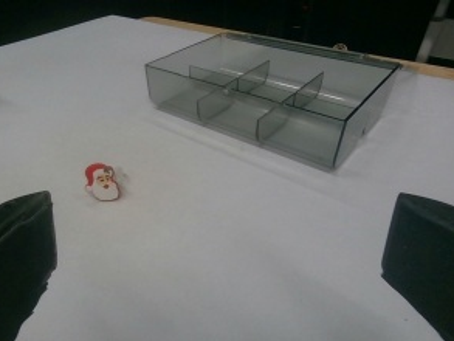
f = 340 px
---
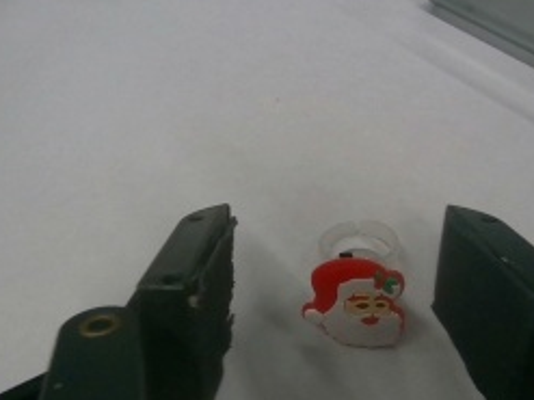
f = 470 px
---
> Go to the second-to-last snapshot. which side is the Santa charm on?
Left.
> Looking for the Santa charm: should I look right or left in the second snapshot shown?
Right.
